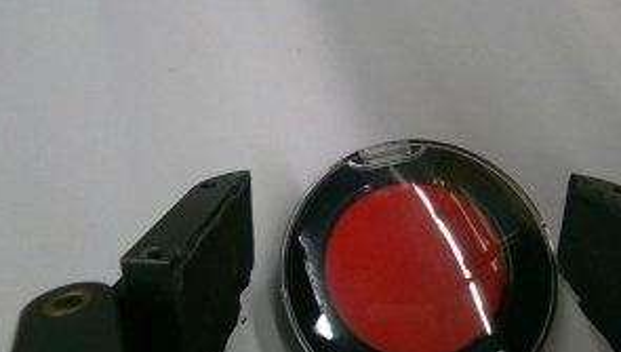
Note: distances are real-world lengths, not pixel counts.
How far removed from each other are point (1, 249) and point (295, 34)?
9.7cm

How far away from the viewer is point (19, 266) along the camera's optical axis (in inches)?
4.72

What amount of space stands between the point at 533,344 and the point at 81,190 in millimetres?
117

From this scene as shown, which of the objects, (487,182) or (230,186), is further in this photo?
(487,182)

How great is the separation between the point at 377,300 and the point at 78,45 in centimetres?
12.0

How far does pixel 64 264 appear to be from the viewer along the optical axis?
0.12 metres

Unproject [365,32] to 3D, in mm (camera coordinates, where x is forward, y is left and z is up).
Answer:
(141, -17, 45)

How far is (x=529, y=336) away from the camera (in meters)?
0.09

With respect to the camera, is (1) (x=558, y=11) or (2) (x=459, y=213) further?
(1) (x=558, y=11)

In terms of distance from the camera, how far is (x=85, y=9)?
15.5cm

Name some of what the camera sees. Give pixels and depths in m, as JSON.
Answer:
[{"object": "red compact", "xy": [419, 270], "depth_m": 0.101}]

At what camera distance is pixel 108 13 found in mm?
154

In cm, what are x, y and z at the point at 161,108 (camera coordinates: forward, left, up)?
(13.6, 4.2, 1.9)

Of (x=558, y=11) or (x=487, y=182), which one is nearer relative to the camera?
(x=487, y=182)

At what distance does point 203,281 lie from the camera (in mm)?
71

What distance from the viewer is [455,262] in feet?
0.33

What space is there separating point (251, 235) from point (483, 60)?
0.290ft

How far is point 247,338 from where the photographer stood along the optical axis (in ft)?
0.35
